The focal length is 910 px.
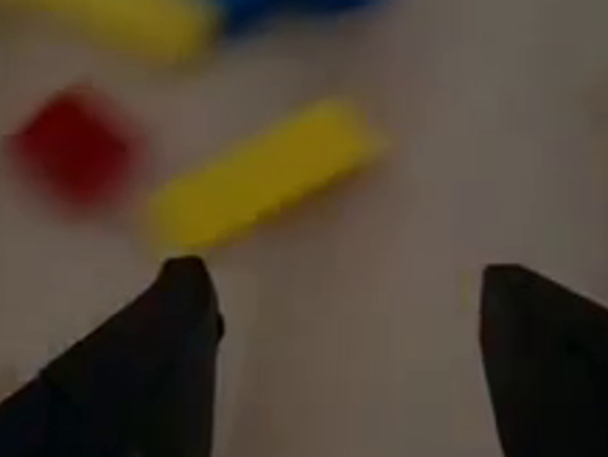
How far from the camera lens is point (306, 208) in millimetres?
312

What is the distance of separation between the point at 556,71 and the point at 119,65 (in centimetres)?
16.0

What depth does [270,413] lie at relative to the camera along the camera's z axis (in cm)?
29.6

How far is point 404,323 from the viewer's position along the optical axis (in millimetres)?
307

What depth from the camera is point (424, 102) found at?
1.069 ft

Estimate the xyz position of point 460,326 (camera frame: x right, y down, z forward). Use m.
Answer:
(0.052, 0.032, 0.309)

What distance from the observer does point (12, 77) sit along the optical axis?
310mm

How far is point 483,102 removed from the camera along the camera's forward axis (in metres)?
0.33

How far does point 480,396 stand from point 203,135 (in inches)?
5.02

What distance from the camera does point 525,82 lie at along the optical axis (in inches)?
13.07

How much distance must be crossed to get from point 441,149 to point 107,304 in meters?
0.13

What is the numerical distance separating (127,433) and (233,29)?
0.874 feet

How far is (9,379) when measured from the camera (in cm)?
28.8

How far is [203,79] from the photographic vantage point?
0.32 m

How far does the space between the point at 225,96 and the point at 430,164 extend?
0.08 metres

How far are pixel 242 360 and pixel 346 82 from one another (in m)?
0.10

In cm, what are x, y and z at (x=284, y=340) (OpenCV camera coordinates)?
(-0.7, 3.6, 30.1)

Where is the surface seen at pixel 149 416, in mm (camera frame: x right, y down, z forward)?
(-12, 14, 70)
